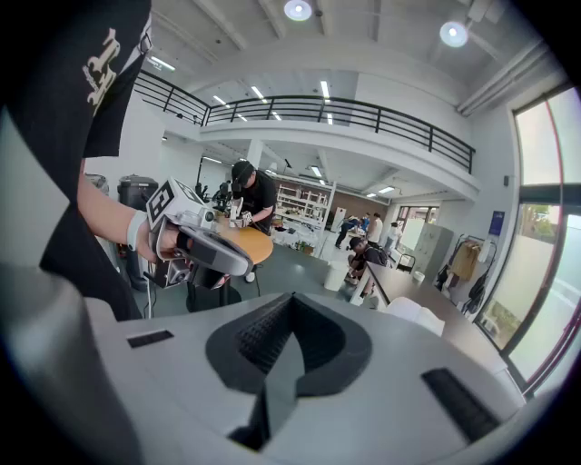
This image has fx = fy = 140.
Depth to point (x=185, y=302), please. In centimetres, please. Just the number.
112.2

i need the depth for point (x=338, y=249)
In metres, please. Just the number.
4.948

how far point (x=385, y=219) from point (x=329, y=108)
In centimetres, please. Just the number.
538.3

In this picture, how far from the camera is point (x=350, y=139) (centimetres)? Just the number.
240.8

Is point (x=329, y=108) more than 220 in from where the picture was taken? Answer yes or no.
No.

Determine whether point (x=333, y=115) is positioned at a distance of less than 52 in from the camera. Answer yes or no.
No.

